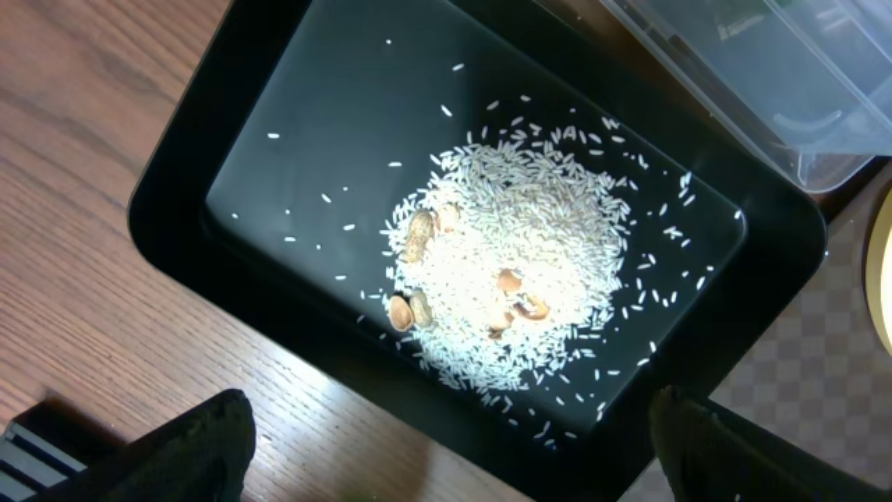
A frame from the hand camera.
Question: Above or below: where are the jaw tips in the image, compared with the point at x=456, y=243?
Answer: below

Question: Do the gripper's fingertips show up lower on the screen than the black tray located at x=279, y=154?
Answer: yes

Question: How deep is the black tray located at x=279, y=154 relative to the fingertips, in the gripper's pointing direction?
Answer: 16.1 centimetres

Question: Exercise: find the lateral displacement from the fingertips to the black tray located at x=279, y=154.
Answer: 8.7 centimetres left

